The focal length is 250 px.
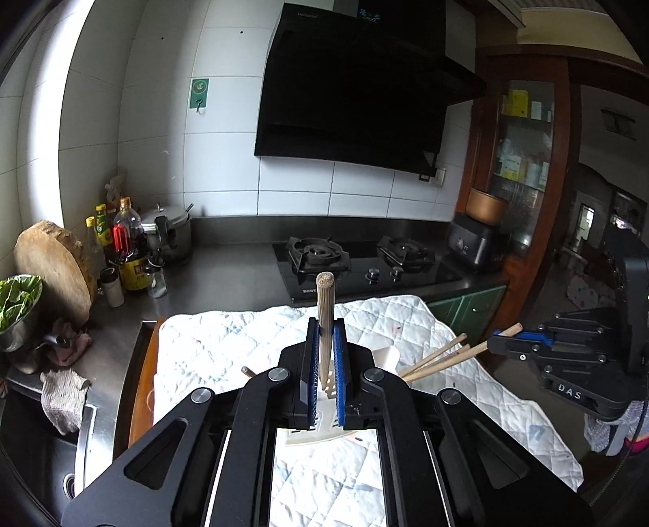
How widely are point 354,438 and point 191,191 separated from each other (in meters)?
1.022

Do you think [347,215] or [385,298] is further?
[347,215]

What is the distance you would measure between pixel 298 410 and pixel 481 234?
1196 mm

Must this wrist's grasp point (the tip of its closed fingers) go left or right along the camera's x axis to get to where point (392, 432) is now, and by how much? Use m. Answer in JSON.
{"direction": "right", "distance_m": 0.017}

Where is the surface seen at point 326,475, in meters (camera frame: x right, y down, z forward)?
(-0.002, 0.320, 0.273)

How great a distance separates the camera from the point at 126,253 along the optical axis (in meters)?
0.558

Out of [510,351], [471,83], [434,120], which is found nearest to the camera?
[510,351]

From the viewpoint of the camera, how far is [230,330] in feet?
1.779

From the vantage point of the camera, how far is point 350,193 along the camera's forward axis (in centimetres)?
115.6

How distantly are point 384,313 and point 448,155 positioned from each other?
108.1cm

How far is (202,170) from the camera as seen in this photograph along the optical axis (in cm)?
88.6

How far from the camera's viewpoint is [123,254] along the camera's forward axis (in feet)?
1.814

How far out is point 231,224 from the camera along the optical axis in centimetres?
100.5

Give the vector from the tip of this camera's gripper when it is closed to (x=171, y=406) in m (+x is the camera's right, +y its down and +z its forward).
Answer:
(-0.279, 0.225, 0.198)

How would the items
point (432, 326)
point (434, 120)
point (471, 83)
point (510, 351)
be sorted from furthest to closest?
point (434, 120) → point (471, 83) → point (432, 326) → point (510, 351)

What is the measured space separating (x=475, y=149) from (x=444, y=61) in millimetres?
720

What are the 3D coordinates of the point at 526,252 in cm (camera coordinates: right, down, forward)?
(103.2, -5.0, 99.5)

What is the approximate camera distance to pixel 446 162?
1247 mm

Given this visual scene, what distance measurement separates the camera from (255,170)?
38.04 inches

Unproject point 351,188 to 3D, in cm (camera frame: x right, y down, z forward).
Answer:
(11.4, -34.7, 114.9)

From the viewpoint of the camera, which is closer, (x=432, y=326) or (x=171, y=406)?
(x=171, y=406)

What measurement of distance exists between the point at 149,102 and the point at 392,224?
1310 millimetres

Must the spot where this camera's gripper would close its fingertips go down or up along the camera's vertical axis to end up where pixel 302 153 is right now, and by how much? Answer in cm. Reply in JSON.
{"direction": "up", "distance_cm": 47.2}

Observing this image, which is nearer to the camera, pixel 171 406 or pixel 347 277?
pixel 171 406

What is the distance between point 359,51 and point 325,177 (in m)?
0.586

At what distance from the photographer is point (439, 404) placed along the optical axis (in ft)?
0.201

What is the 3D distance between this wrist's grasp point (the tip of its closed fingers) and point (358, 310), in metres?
0.565
